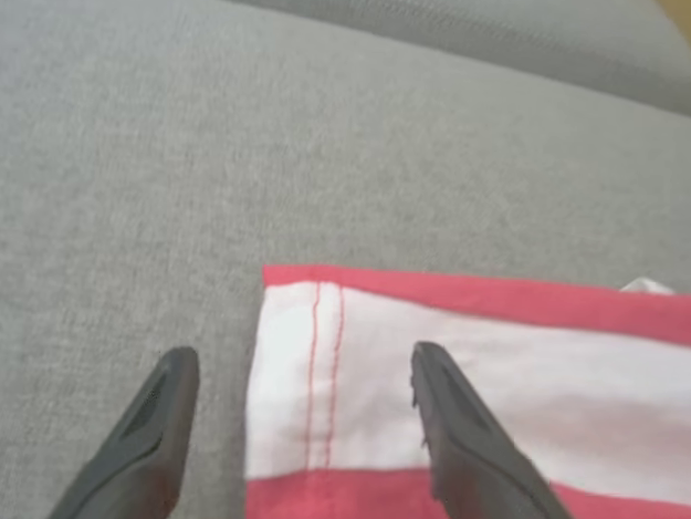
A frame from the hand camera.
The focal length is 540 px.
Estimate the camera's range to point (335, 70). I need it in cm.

24.1 centimetres from the camera.

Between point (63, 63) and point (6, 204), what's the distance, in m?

It's about 0.075 metres.

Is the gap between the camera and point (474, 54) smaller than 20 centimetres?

no

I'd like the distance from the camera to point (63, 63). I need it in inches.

I'd say 7.4 inches.

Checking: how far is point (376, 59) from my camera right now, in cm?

The camera is 26.5 centimetres from point (376, 59).

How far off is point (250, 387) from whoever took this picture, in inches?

It's 4.6 inches away.

